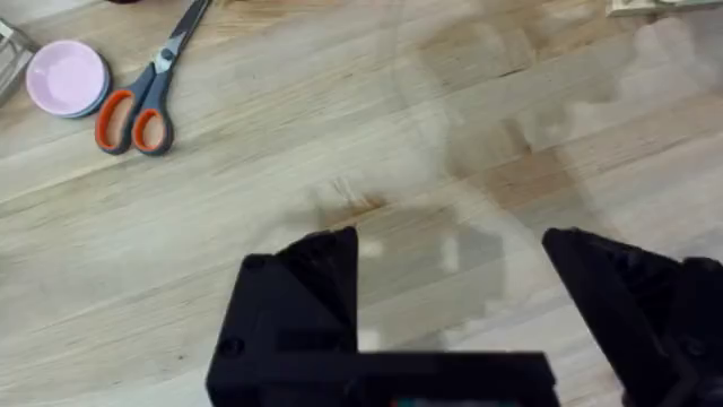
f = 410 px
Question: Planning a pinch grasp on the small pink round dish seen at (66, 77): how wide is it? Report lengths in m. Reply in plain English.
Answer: About 0.080m.

